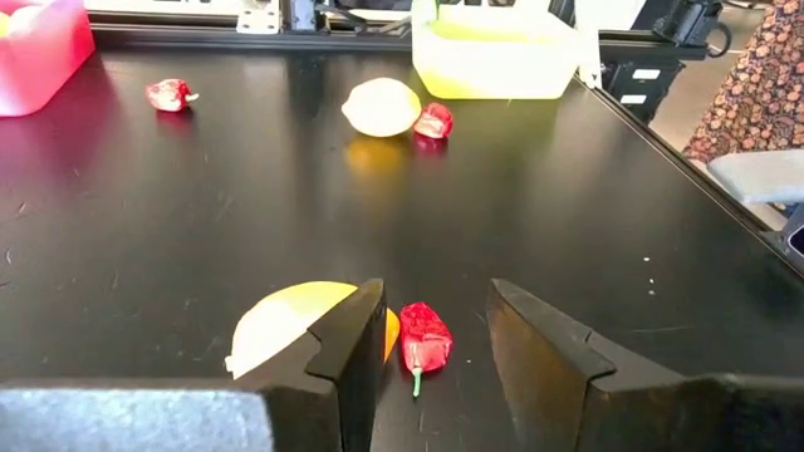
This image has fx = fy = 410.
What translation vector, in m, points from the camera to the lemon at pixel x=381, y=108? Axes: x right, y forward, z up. (-0.021, 0.365, 0.108)
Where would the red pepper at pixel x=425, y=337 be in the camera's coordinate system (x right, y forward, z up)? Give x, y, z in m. (0.011, 0.212, -0.056)
